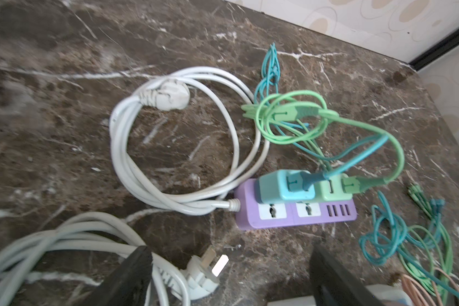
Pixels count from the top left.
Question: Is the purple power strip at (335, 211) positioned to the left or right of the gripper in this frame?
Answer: It's right for the purple power strip at (335, 211).

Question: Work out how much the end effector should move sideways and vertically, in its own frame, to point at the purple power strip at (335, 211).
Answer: Move 0.135m right and 0.077m down.

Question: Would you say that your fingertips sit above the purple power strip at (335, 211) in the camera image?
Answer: No.

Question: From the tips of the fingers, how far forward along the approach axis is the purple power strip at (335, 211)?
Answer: Looks like 0.112m.

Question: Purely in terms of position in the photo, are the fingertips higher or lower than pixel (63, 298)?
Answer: In the photo, the fingertips appear higher than pixel (63, 298).

